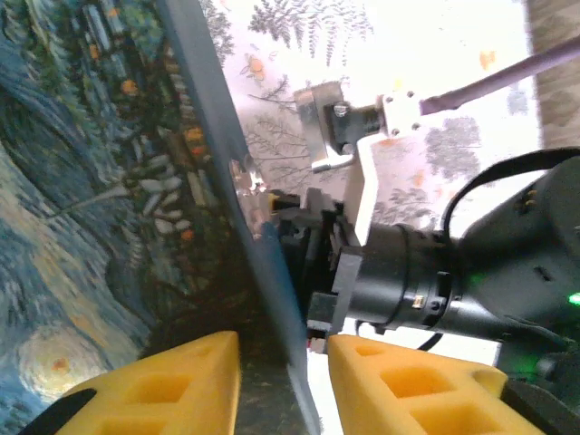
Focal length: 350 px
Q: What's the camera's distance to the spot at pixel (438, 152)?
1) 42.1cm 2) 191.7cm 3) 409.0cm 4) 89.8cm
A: 1)
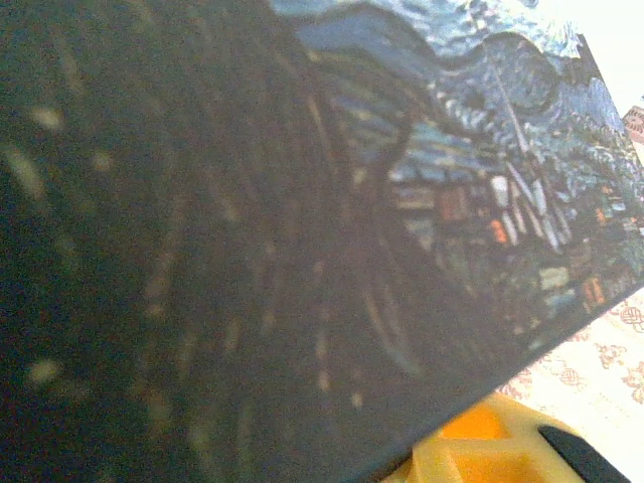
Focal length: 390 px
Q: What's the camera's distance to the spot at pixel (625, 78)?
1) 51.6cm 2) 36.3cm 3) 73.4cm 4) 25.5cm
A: 1)
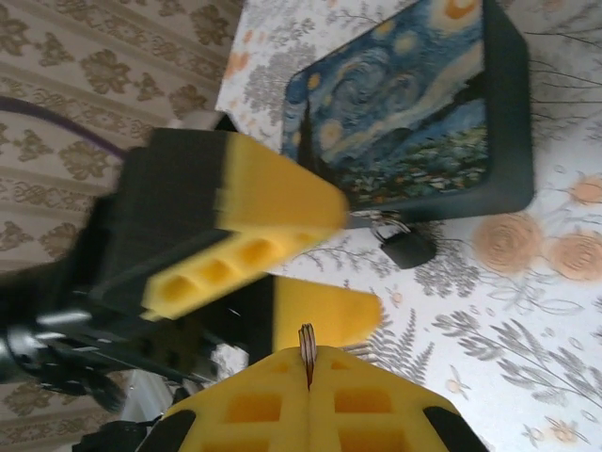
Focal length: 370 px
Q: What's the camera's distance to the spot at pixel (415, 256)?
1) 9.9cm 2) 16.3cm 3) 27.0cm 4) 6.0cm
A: 3)
